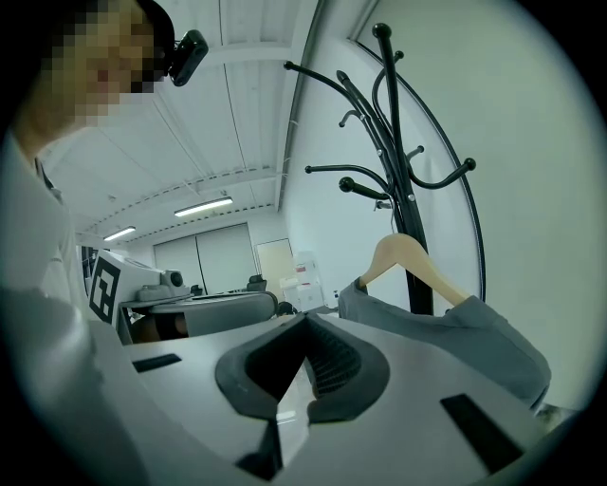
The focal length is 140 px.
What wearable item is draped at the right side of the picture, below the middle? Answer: A grey garment
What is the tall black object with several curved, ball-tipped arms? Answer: A coat rack
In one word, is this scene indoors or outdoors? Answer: Indoors
Next: the rack at (404, 191) or point (242, 268), which is closer to the camera? Answer: rack at (404, 191)
